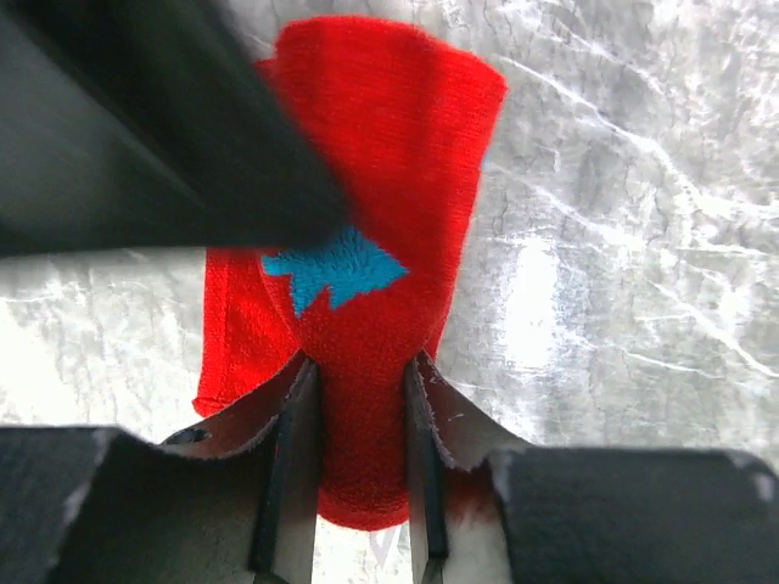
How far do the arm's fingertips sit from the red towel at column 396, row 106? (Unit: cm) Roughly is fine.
Roughly 7 centimeters
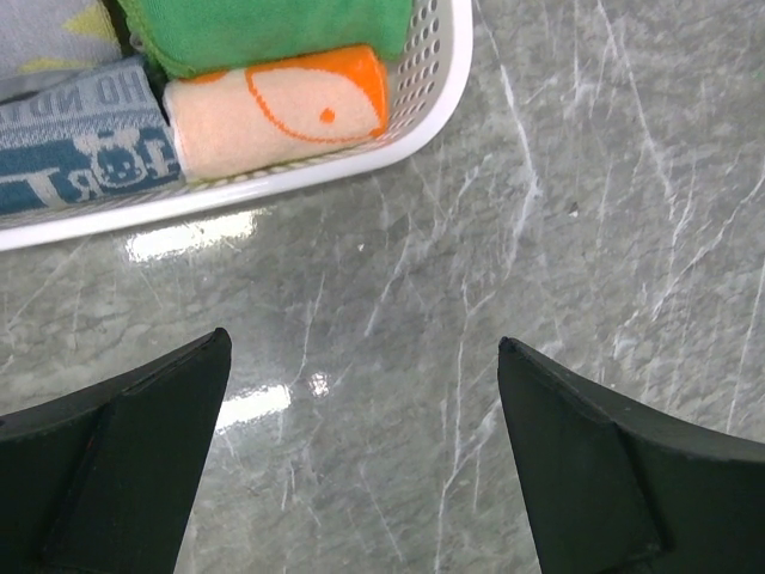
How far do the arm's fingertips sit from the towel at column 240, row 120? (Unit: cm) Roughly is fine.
Roughly 18 centimeters
